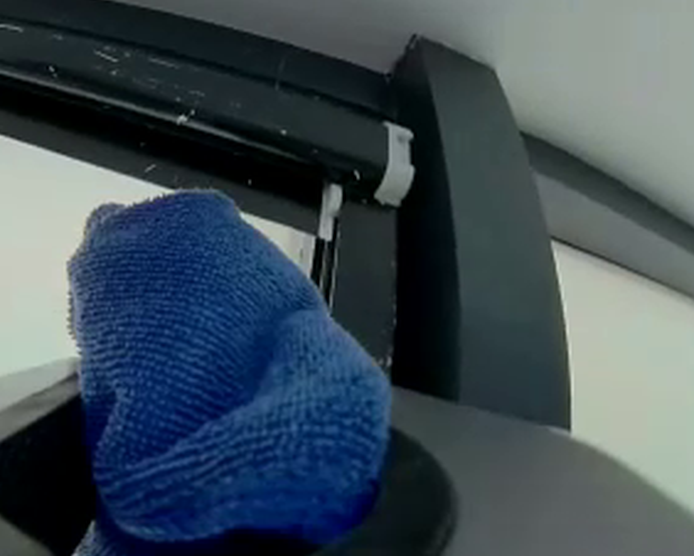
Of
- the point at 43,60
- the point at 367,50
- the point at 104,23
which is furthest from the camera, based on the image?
the point at 367,50

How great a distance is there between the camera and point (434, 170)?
0.712ft

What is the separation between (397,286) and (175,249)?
0.147 meters

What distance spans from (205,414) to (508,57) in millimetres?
322

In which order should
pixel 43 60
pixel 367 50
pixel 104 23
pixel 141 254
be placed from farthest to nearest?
pixel 367 50 > pixel 104 23 > pixel 43 60 > pixel 141 254

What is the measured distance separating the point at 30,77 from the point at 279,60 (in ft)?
0.566

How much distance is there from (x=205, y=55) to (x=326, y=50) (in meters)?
0.101

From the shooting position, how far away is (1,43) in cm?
12.0

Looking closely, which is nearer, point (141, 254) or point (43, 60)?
point (141, 254)

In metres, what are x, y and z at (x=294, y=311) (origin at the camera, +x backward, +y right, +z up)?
(-0.091, -0.012, -0.008)

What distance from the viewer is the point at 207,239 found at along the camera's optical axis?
0.082 metres

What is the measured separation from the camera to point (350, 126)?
0.203m

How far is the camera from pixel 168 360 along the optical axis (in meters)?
0.073

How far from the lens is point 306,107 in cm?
19.6

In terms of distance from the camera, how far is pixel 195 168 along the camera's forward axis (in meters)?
0.185

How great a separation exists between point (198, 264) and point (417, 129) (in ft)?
0.653

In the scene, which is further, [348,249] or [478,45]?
[478,45]

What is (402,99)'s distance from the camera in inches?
10.25

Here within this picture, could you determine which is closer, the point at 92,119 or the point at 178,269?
the point at 178,269

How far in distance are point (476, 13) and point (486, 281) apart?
193 millimetres

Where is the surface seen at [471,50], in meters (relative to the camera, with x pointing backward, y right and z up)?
(-0.273, 0.109, 0.165)

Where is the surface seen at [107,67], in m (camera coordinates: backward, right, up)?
(-0.149, -0.123, 0.112)

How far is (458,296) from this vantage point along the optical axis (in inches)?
7.14
